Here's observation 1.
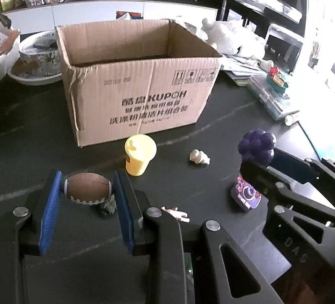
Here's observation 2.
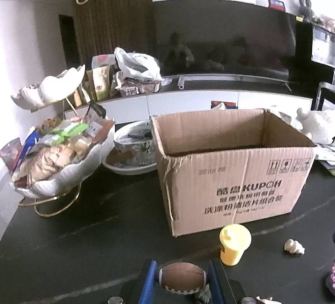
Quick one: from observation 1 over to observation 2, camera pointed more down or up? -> up
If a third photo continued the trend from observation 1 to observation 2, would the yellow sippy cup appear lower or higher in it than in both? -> lower
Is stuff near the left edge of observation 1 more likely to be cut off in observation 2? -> no
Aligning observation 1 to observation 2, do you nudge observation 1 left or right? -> right
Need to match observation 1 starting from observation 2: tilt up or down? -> down
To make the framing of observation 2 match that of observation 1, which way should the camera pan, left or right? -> right
